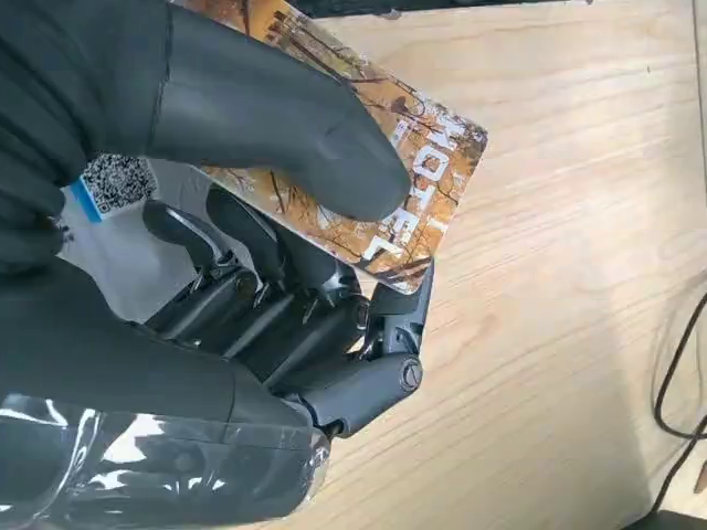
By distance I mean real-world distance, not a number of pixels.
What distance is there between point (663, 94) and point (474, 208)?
195 mm

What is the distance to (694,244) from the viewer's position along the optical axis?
373 mm

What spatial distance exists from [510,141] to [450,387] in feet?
0.49

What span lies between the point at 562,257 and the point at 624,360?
111mm

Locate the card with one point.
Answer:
(420, 177)

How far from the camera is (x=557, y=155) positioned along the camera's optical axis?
0.30 meters

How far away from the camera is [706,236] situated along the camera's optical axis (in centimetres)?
37.9

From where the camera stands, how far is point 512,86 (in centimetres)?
27.5

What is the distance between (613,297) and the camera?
13.16 inches

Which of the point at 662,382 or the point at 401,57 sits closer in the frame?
the point at 401,57

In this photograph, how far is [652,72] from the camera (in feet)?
1.08

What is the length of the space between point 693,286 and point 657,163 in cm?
11.5

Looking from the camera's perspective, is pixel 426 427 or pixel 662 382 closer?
pixel 426 427

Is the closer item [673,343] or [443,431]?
[443,431]

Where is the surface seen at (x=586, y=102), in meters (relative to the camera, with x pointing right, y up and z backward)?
(0.153, 0.107, -0.303)

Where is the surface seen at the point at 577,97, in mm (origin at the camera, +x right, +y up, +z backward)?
(145, 108, -299)

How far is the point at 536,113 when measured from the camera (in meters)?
0.28

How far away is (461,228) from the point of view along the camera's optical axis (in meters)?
0.27
